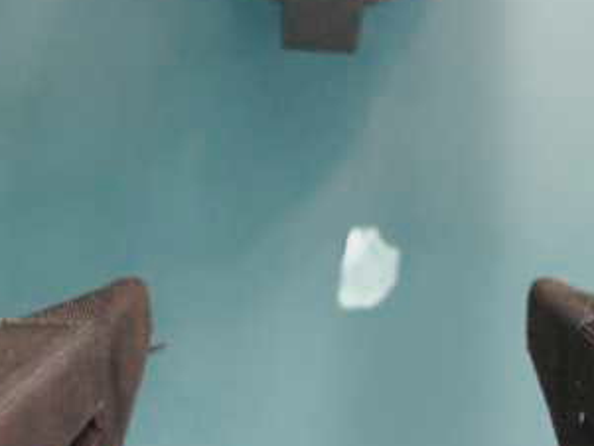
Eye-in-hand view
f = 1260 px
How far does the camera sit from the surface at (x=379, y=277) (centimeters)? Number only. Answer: 27.9
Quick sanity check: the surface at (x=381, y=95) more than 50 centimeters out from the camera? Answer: No
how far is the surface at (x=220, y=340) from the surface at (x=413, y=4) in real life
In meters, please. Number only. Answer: 0.093
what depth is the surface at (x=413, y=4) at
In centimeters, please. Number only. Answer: 30.0
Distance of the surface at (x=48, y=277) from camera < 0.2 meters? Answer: No
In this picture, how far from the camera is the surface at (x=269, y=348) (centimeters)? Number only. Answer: 27.4
